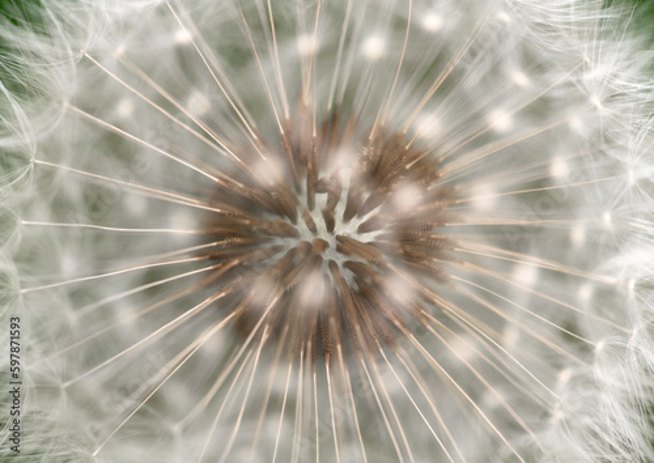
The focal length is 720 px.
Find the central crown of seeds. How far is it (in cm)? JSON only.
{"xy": [328, 238], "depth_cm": 3.8}
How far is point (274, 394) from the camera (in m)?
0.037
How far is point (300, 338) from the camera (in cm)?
3.6
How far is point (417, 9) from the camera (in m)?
0.039
